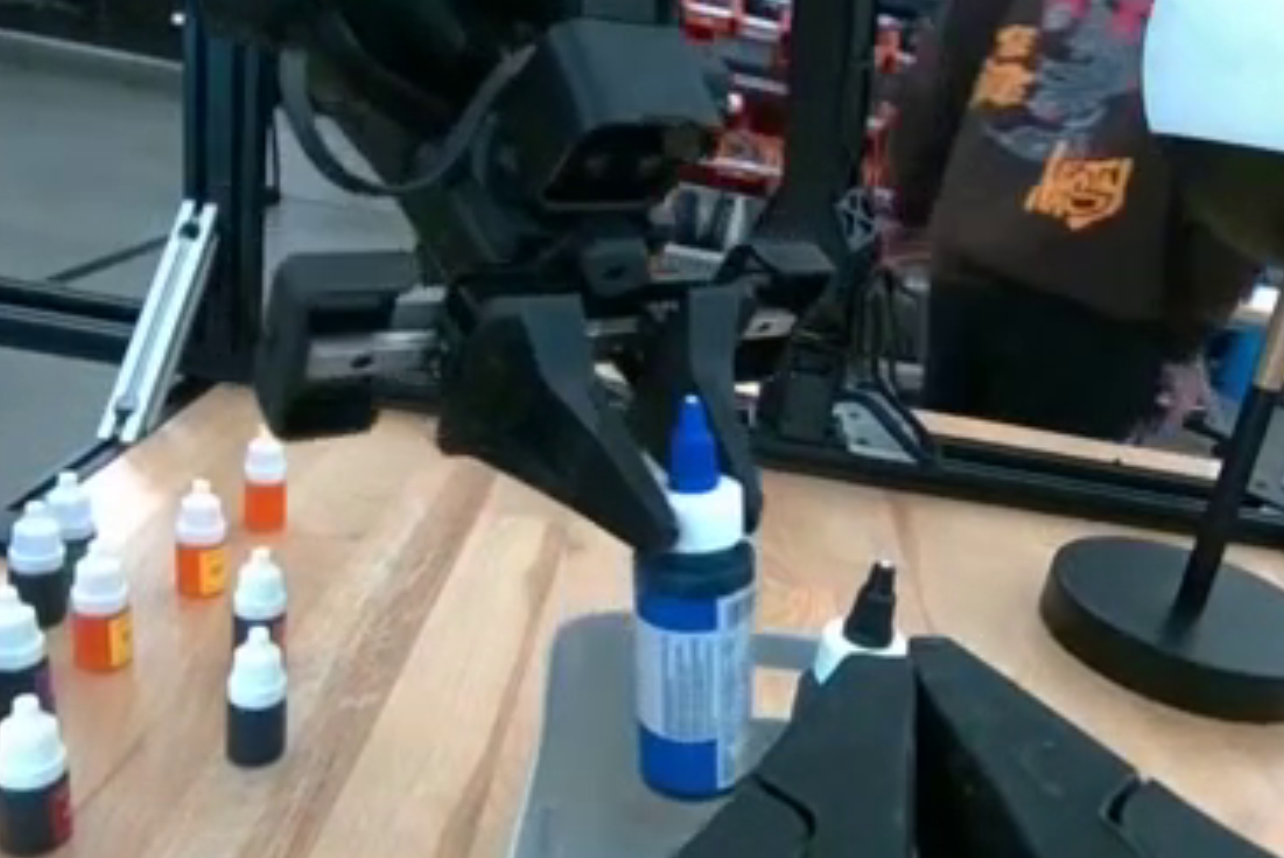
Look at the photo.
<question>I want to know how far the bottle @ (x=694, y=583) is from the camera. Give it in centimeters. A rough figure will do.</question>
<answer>31 cm</answer>
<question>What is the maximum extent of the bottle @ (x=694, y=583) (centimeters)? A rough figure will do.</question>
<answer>12 cm</answer>
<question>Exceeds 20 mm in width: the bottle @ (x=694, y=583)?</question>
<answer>yes</answer>
